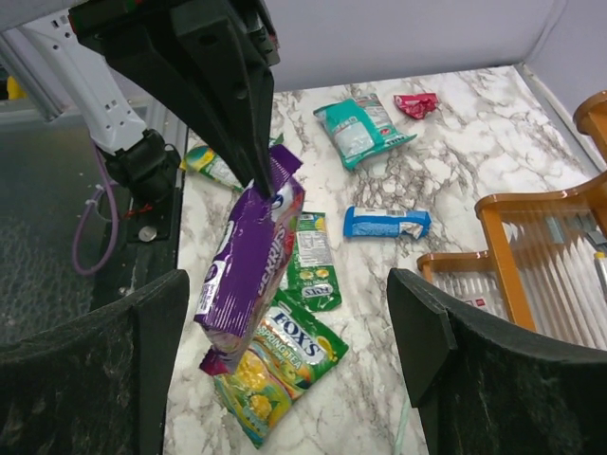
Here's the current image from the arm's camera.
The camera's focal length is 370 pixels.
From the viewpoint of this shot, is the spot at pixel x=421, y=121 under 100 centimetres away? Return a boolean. true
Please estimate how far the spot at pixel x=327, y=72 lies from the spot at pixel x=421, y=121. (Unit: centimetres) 24.0
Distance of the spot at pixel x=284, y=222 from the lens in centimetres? 23.8
